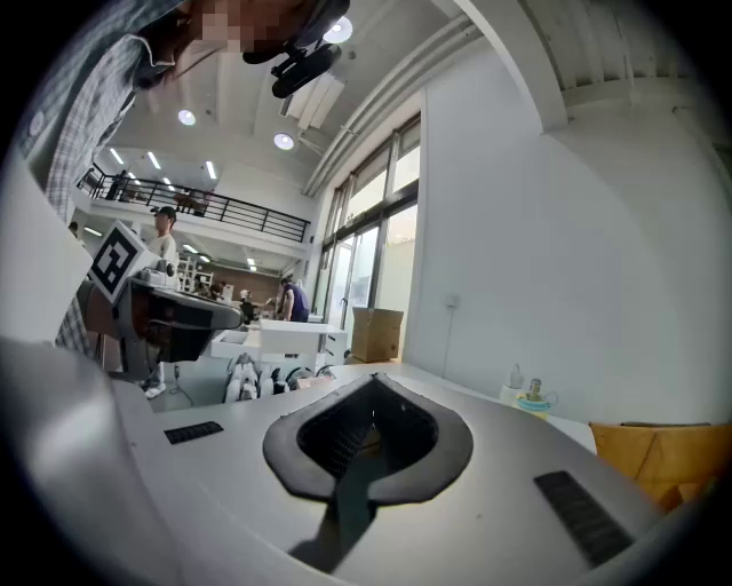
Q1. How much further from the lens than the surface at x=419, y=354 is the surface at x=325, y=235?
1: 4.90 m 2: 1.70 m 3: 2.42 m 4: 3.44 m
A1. 4

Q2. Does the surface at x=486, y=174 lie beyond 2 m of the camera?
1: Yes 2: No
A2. 2

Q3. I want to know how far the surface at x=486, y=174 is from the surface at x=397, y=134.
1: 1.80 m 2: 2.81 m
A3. 2

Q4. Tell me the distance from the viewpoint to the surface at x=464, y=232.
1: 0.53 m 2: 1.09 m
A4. 2

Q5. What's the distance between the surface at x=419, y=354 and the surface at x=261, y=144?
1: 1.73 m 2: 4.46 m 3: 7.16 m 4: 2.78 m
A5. 3

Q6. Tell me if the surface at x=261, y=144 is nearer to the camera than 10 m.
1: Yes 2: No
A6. 1

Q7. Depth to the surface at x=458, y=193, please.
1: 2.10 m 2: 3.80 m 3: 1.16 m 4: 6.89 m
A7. 3

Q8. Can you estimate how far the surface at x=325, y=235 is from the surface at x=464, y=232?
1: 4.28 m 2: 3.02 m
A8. 1

